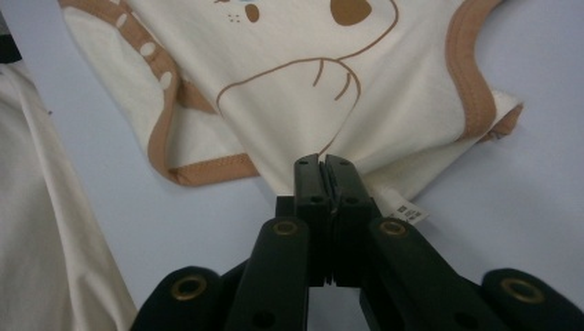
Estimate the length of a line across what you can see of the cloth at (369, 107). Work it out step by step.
Actual span ~ 18.1 cm
Opposite edges: (121, 107), (519, 107)
Span in pixels = 519 - 121 = 398 px
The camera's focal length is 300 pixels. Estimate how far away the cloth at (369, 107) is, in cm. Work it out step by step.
Distance from the camera = focal length * actual span / span in pixels = 300 * 18.1 / 398 = 13.6 cm
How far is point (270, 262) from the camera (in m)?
0.060
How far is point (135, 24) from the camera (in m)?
0.166
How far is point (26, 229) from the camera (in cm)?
15.2
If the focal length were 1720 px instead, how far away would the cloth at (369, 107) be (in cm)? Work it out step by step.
Distance from the camera = focal length * actual span / span in pixels = 1720 * 18.1 / 398 = 78.2 cm
